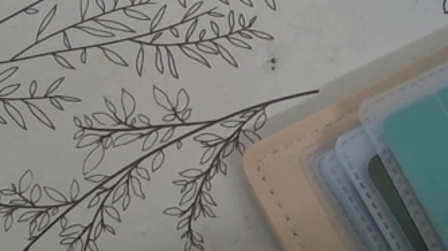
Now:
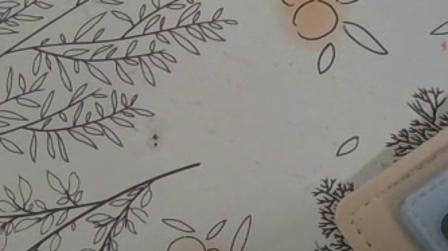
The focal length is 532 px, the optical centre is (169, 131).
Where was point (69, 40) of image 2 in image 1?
out of view
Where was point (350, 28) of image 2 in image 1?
out of view
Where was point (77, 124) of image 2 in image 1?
[190, 40]
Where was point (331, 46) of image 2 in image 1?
out of view
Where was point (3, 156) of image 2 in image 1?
[105, 67]
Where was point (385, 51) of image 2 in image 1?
out of view
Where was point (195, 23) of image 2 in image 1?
out of view
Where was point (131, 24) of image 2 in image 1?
out of view
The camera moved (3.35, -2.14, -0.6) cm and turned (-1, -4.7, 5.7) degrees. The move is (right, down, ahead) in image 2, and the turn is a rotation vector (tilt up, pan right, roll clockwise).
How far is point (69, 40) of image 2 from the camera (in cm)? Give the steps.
In image 1: out of view, so can't triangulate
Estimated depth: about 12.7 cm
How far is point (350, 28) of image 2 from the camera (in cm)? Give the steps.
In image 1: out of view, so can't triangulate
Estimated depth: about 11.5 cm
